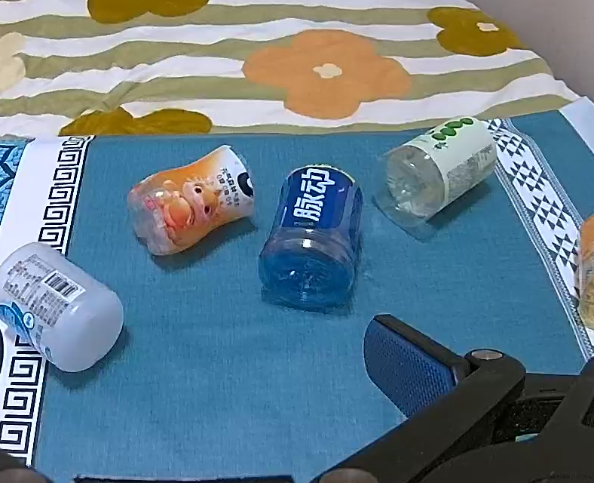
Q1. Estimate the distance that separates the point at <1, 3> and the point at <243, 115>. [mm] A rough figure will do.
A1. The point at <1, 3> and the point at <243, 115> sit about 679 mm from each other.

Q2. depth of the point at <255, 155>
[mm] A rough figure will do.
A2. The distance between the lens and the point at <255, 155> is 511 mm.

Q3. How far does the point at <36, 21> sit from the point at <255, 155> (mm)? A rough figure will do.
A3. Straight-line distance, the point at <255, 155> to the point at <36, 21>: 802 mm.

